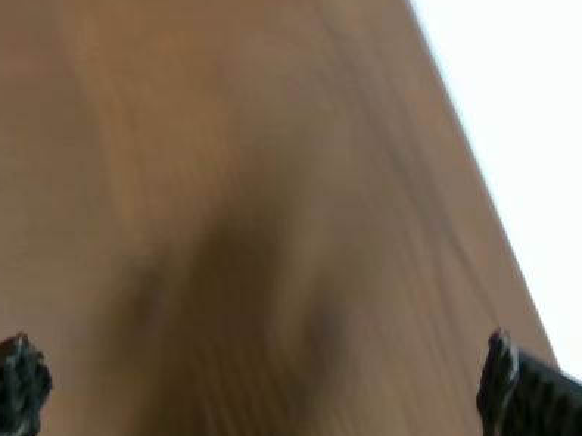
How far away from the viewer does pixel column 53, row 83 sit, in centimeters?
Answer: 25.7 cm
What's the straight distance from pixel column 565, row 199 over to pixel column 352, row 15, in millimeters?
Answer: 250 mm
